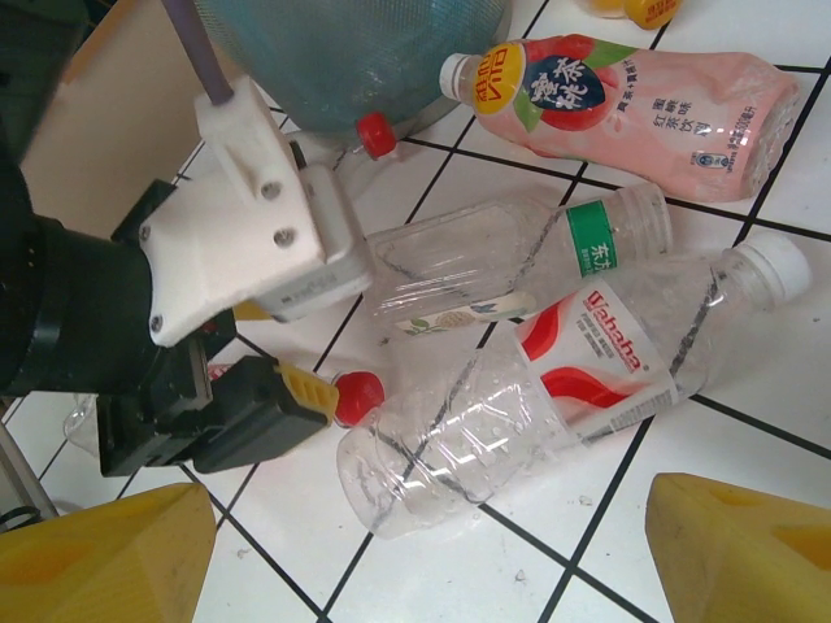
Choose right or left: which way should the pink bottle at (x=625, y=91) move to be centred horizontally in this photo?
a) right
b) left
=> b
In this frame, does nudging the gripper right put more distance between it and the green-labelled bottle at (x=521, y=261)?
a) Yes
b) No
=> b
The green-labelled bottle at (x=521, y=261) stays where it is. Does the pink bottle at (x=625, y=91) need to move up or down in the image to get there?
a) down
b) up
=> a
